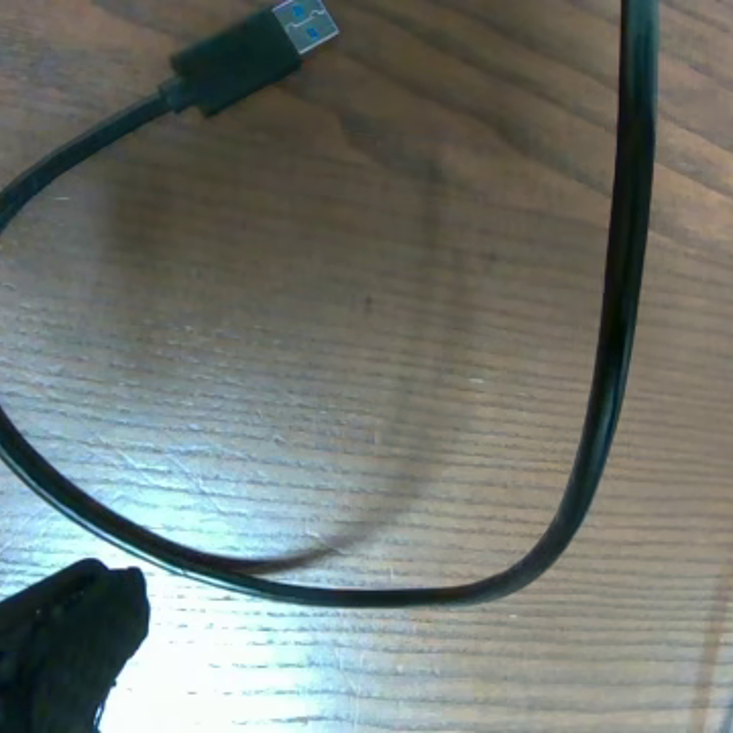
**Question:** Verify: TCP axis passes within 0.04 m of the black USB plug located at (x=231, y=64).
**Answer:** no

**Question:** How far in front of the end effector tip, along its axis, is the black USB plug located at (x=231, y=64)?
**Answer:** 103 mm

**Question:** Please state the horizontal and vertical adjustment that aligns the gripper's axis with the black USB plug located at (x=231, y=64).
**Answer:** 51 mm left, 68 mm up

